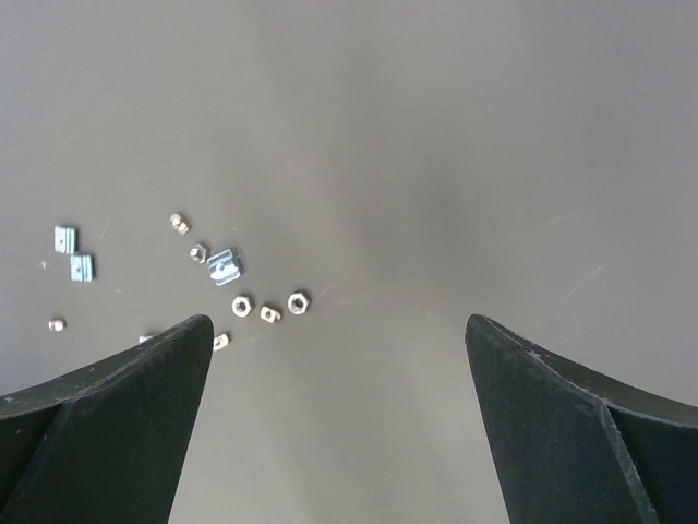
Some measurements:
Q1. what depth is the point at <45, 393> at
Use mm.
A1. 80 mm

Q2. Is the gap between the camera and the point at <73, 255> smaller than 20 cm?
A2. no

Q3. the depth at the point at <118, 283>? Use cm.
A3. 32.5 cm

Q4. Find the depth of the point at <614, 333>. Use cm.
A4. 22.6 cm

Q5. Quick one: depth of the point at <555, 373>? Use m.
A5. 0.092 m

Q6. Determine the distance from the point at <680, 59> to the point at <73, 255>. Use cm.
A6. 40.6 cm

